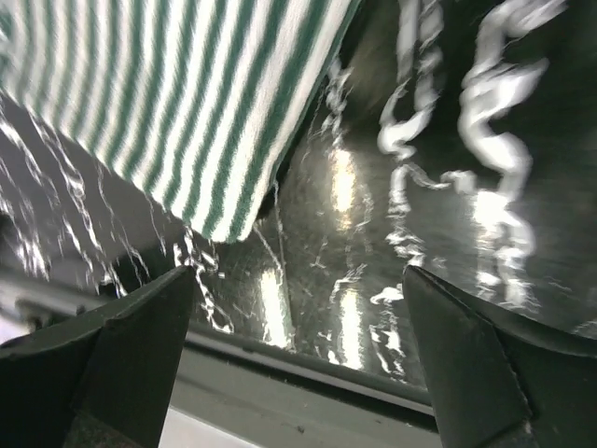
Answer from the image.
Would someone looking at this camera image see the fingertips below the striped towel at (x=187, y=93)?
Yes.

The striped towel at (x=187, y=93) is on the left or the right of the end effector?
Left.

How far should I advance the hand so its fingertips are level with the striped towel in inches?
4.1 in.

